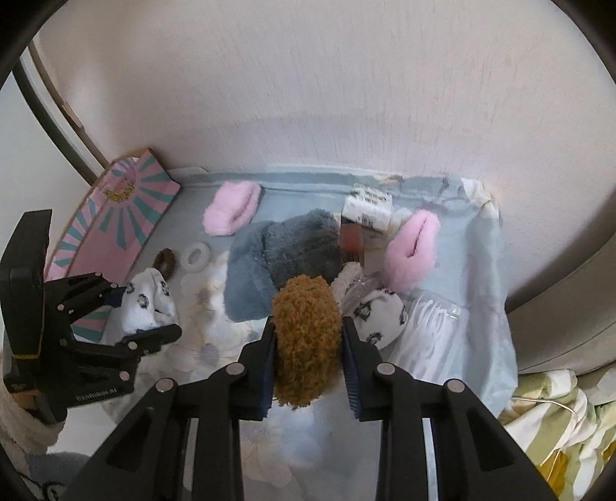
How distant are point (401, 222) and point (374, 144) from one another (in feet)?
0.275

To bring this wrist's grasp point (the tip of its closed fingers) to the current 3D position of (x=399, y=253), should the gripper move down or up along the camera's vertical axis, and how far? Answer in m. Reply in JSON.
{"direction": "up", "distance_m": 0.042}

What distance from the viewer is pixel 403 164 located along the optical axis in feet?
0.679

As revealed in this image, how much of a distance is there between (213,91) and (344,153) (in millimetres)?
157

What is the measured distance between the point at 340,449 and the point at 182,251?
0.934ft

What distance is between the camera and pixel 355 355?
8.5 centimetres

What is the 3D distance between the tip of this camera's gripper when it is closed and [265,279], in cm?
6.9

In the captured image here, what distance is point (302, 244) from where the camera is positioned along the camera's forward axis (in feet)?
0.609

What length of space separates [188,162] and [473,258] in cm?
38.3

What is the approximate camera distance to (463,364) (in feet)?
0.490

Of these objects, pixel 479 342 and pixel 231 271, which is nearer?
pixel 479 342

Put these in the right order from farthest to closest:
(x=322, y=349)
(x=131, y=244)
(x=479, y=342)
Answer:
(x=131, y=244)
(x=479, y=342)
(x=322, y=349)

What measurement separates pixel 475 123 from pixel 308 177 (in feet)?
0.620

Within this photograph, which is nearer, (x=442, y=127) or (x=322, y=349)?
(x=322, y=349)

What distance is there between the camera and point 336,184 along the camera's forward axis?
258 millimetres

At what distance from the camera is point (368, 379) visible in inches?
2.84

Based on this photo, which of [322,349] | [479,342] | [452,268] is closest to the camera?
[322,349]

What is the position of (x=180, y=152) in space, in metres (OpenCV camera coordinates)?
(-0.185, -0.159, 0.288)

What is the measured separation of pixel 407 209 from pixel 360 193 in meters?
0.062

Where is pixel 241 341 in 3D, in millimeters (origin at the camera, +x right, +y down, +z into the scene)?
(-61, 76, 207)

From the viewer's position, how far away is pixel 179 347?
21.5 centimetres

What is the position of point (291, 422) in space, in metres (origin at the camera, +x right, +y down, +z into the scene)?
(-0.012, 0.134, 0.162)

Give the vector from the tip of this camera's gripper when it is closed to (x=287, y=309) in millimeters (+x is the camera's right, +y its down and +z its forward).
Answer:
(-10, -14, -21)

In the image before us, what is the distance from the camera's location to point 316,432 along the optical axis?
0.508ft

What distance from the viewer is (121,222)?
0.265m

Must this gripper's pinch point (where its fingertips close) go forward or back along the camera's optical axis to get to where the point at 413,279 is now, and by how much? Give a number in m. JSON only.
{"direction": "forward", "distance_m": 0.038}

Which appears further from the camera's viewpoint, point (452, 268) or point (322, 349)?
point (452, 268)
